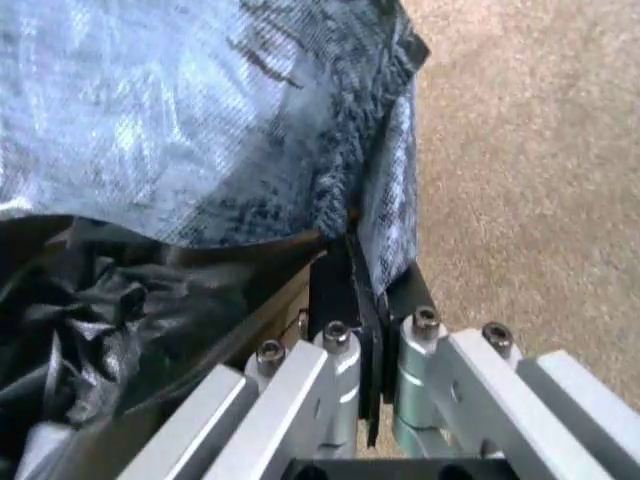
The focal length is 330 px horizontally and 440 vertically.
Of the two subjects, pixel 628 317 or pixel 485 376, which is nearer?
pixel 485 376

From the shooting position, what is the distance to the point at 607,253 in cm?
25.4

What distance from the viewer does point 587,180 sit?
0.27 meters

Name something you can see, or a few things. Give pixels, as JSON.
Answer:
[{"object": "glossy garbage bag", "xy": [191, 131]}]

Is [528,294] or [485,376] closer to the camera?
[485,376]

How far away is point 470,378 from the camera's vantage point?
0.07 metres

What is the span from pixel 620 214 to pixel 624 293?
4.8cm

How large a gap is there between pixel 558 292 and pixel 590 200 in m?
0.07

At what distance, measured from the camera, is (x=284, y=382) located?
0.235 ft

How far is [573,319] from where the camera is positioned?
253 mm

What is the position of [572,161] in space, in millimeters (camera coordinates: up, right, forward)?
(52, 224, 278)

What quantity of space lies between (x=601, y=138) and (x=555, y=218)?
65mm

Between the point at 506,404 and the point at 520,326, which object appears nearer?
the point at 506,404

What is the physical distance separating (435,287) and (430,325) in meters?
0.23

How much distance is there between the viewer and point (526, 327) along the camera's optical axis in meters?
0.27

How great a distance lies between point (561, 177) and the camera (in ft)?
0.91

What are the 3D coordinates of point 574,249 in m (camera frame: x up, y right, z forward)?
(-0.005, 0.213, 0.263)

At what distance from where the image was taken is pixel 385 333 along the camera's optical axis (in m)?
0.10
